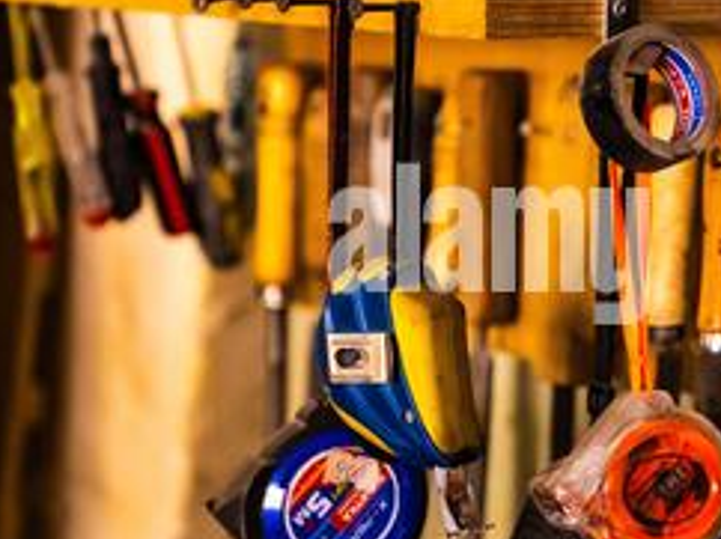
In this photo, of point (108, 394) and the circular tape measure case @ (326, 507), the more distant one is point (108, 394).
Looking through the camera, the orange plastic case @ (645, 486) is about 149 cm away.
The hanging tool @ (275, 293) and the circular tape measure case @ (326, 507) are 27 cm apart.
